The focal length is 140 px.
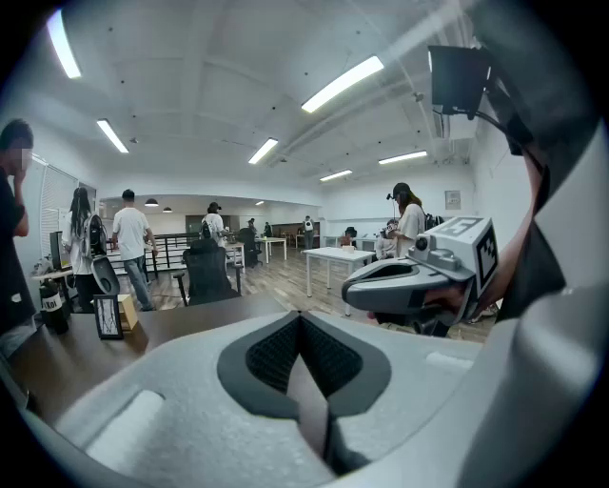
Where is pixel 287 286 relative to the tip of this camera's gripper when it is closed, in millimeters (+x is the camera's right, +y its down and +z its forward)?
(-282, 819, 2674)

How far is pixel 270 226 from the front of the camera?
550.4 centimetres

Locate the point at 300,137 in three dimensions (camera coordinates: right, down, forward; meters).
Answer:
(-0.035, -2.687, 3.202)

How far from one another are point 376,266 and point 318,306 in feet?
6.865

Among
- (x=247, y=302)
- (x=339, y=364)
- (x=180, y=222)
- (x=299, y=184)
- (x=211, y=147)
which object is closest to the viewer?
(x=339, y=364)

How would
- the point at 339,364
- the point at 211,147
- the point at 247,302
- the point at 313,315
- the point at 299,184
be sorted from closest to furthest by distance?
the point at 339,364 < the point at 313,315 < the point at 247,302 < the point at 211,147 < the point at 299,184

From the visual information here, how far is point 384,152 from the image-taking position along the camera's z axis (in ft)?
11.163

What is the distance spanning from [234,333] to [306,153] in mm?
4777

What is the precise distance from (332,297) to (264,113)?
3947mm

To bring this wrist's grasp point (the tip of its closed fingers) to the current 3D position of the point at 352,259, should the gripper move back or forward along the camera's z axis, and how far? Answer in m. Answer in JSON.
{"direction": "forward", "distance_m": 1.610}

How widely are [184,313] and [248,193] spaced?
4421 millimetres

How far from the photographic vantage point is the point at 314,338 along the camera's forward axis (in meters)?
0.088

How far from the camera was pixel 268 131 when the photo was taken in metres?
3.006

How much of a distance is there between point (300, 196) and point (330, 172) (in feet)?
4.875

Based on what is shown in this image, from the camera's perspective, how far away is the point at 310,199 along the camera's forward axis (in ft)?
18.913

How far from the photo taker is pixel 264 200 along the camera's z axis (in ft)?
15.378

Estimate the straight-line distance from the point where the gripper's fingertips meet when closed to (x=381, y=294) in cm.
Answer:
6.1

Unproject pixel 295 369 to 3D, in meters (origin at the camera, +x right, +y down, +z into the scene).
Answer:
(-0.016, 0.322, 0.295)

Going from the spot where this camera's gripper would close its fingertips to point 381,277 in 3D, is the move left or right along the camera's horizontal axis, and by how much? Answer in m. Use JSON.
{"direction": "right", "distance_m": 0.069}

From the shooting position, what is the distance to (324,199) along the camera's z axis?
6077 millimetres

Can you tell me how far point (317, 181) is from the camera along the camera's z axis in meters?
5.883

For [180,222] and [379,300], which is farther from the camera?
[180,222]

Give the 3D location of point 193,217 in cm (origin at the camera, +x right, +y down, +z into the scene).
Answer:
(-361.1, -83.4, 412.2)

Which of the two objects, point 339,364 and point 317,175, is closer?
point 339,364

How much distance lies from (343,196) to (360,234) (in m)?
1.650

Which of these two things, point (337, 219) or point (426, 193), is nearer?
point (426, 193)

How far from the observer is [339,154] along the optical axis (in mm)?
3897
